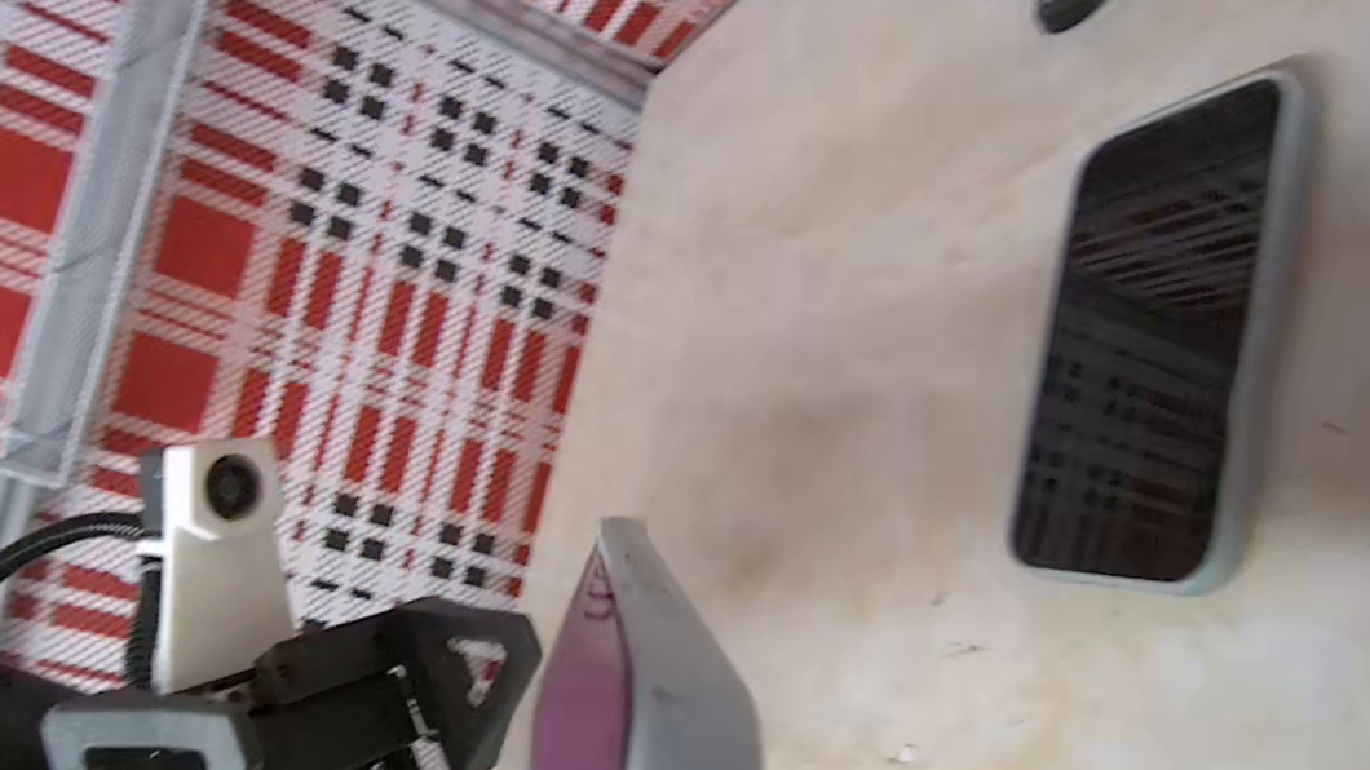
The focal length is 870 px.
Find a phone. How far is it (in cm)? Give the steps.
Position in the image: (1171, 287)
Opposite edges: (1120, 584), (1208, 92)
Size in the image = sqrt((1208 - 1120)^2 + (584 - 92)^2) = 500 px
Actual size ≈ 15.1 cm
Distance from the camera = focal length * actual size / size in the image = 870 * 15.1 / 500 = 26.3 cm
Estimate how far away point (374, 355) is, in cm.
80.5
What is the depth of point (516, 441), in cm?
85.7
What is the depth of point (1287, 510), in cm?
23.6
